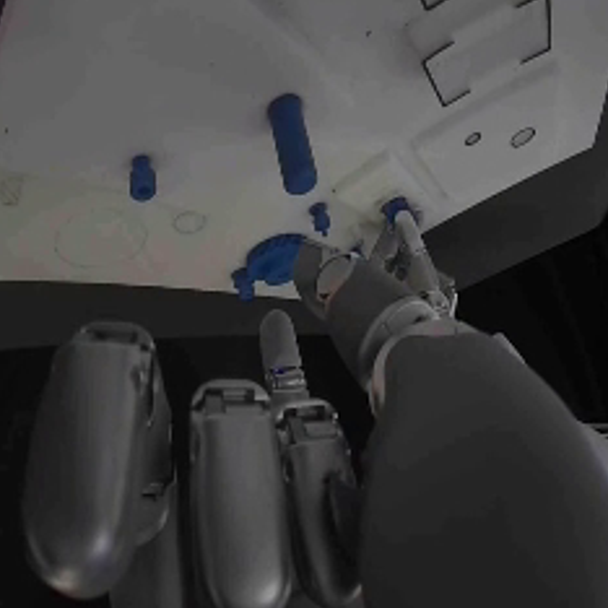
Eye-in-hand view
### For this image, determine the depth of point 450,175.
27.0 cm

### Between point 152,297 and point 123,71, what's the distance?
23.4 cm

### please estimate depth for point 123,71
12.0 cm

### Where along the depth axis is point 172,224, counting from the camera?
24.2 cm

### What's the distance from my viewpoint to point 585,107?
21.4 cm

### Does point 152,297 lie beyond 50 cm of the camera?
no

